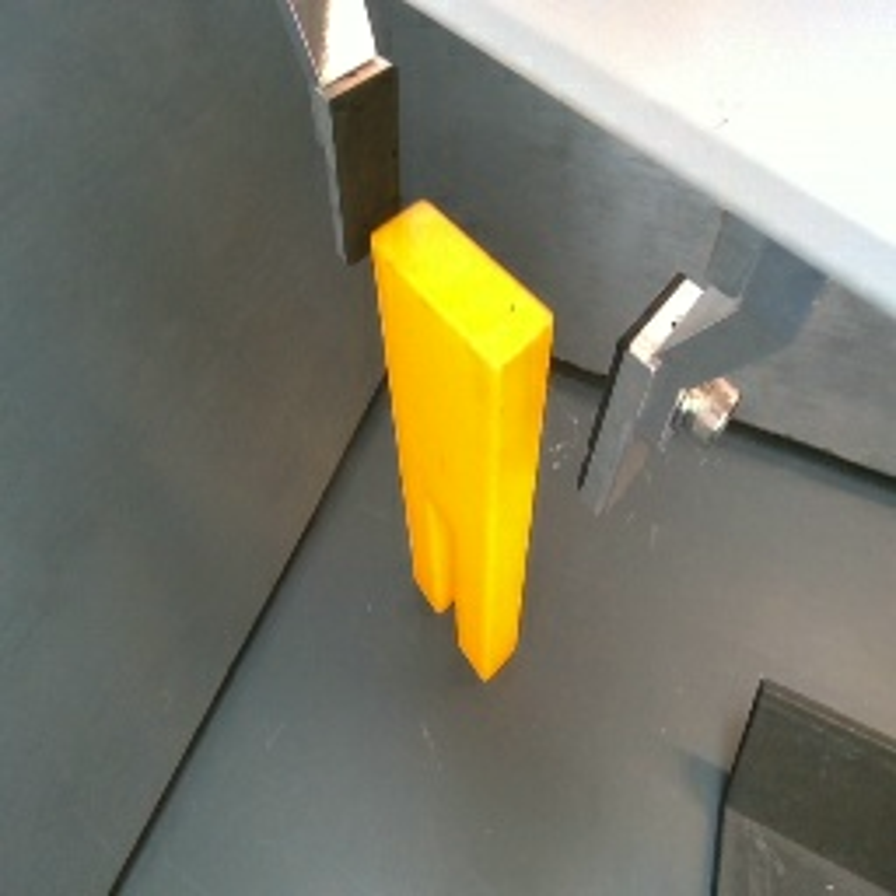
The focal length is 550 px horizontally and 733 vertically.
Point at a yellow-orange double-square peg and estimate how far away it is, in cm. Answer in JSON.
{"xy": [467, 348], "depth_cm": 13.1}
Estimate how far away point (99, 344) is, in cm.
22.6
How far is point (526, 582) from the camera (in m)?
0.266
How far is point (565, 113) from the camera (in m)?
0.307
